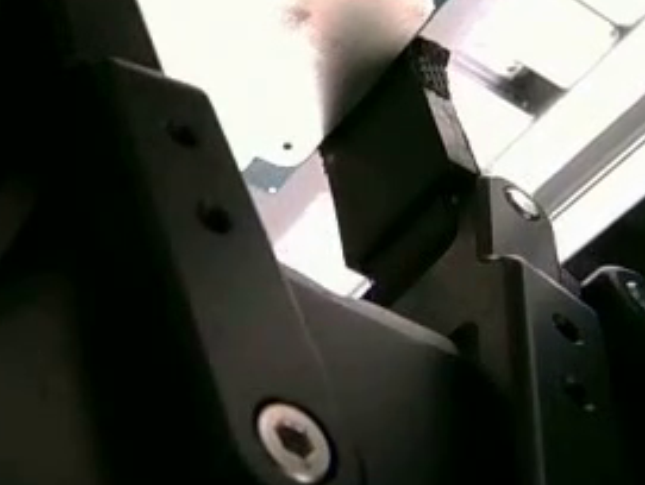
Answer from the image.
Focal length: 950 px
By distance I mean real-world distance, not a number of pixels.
The spot at pixel (8, 243) and the spot at pixel (510, 234) are 2.6 inches apart.
The depth of the spot at pixel (229, 367) is 2.8 inches.
Weighing the spot at pixel (29, 298) against the spot at pixel (408, 248) for camera distance, the nearer is the spot at pixel (29, 298).
The depth of the spot at pixel (8, 243) is 3.8 inches.
Seen from the camera, the spot at pixel (243, 129) lies further off than the spot at pixel (510, 234) by about 1.3 inches.
From the lens, the spot at pixel (208, 165) is about 3.6 inches away.
